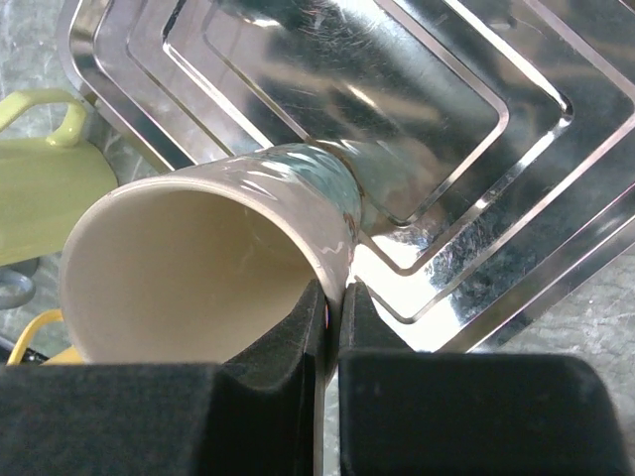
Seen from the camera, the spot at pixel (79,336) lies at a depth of 0.15 m.
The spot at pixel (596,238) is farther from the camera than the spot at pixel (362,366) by 0.17 m.
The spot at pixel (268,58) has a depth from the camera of 0.26 m.
